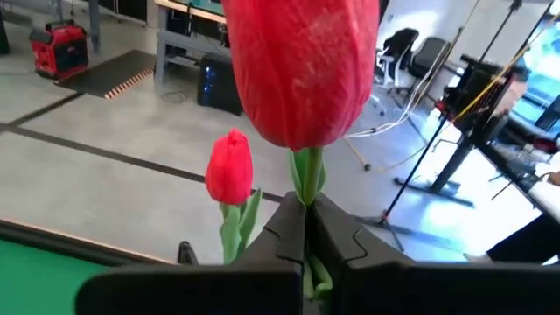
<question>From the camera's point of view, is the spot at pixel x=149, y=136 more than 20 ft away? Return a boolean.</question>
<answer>false</answer>
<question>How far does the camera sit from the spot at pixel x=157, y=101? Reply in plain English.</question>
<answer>Around 8.7 ft.</answer>
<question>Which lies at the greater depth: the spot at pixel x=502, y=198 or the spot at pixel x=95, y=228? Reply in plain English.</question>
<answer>The spot at pixel x=502, y=198 lies farther out.</answer>
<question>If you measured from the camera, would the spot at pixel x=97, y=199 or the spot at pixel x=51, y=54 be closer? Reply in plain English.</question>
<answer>the spot at pixel x=97, y=199</answer>
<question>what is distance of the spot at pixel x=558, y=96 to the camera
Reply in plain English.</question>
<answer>9.4 ft from the camera.</answer>
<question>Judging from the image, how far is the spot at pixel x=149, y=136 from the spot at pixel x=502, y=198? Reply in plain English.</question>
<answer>Approximately 11.5 ft.</answer>
